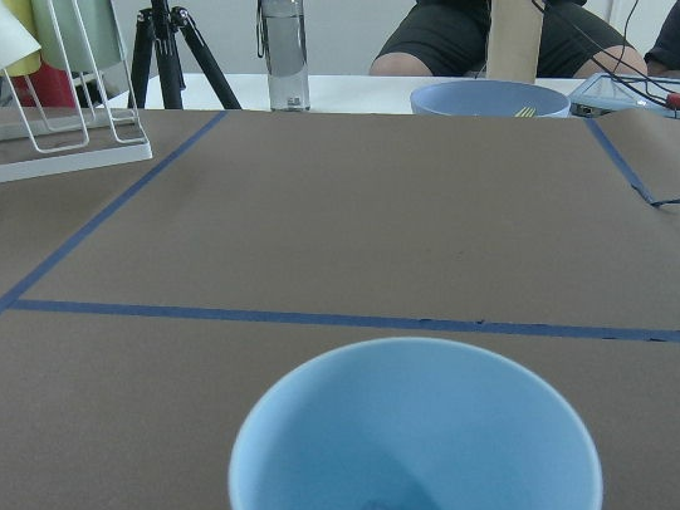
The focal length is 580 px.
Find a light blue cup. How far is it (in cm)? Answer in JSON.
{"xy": [438, 427], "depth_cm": 16.2}
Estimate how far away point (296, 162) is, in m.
0.52
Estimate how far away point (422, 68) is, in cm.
128.3
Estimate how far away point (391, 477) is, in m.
0.17
